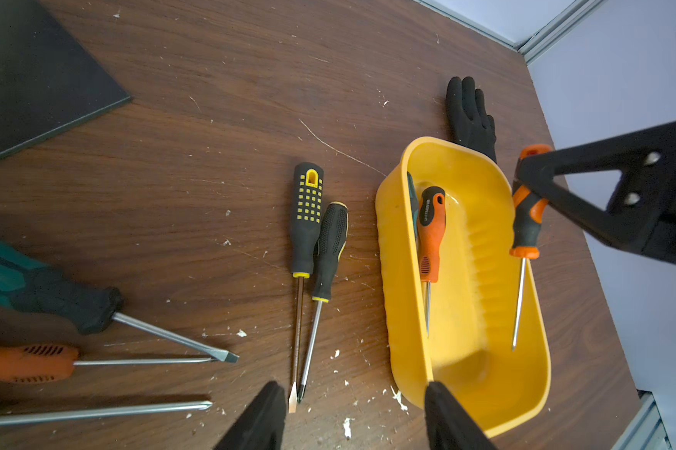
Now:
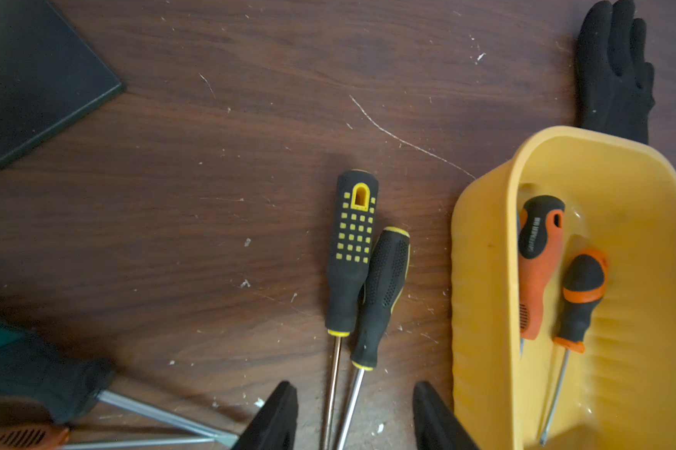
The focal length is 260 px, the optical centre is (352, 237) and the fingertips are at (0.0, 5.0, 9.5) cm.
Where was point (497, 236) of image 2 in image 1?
[399, 200]
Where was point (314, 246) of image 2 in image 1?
[279, 218]
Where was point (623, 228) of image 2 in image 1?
[483, 211]
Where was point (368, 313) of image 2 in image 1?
[322, 259]
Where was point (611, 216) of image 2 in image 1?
[476, 204]
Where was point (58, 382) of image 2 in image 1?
[83, 298]
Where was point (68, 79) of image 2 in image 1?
[88, 89]
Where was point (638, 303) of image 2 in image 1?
[497, 255]
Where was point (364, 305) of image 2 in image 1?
[319, 255]
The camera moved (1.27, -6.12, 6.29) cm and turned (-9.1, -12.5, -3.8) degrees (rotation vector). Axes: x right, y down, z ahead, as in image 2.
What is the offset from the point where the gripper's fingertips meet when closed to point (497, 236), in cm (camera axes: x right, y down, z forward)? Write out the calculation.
Same point in image 1: (399, 200)
Lens distortion: small
With the camera's turn undone = (399, 200) rotated by (9.1, 12.5, 3.8) degrees = (468, 158)
Disparity in y = 158 - 236 = -78 px
Pixels from centre = 158 - 237 = -79 px
Depth = (focal length × move down - pixels from centre × move ahead) / disparity = (260 × (-6.12) - (-79) × 6.29) / (-78) = (-1591.2 - (-496.91)) / (-78) = -1094.29 / (-78) = 14.0 cm
Right of the camera = (x - centre x) × depth / focal length = (497 - 352) × 14.0 / 260 = 7.8 cm
Down from the camera = (y - centre y) × depth / focal length = (236 - 237) × 14.0 / 260 = -0.1 cm
From the fingertips = (right, down, depth) - fingertips = (7.8, -0.1, 14.0) - (0.0, 5.0, 9.5) = (7.8, -5.1, 4.5) cm
Is that point where the fingertips would close? no
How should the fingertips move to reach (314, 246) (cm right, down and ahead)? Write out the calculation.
Same point in image 1: (279, 218)
Lens distortion: small
With the camera's turn undone = (279, 218) rotated by (9.1, 12.5, 3.8) degrees = (339, 174)
Disparity in y = 174 - 246 = -72 px
Pixels from centre = 174 - 237 = -63 px
Depth = (focal length × move down - pixels from centre × move ahead) / disparity = (260 × (-6.12) - (-63) × 6.29) / (-72) = (-1591.2 - (-396.27)) / (-72) = -1194.93 / (-72) = 16.6 cm
Right of the camera = (x - centre x) × depth / focal length = (314 - 352) × 16.6 / 260 = -2.4 cm
Down from the camera = (y - centre y) × depth / focal length = (246 - 237) × 16.6 / 260 = 0.6 cm
From the fingertips = (right, down, depth) - fingertips = (-2.4, 0.6, 16.6) - (0.0, 5.0, 9.5) = (-2.4, -4.4, 7.1) cm
Is that point where the fingertips would close? no
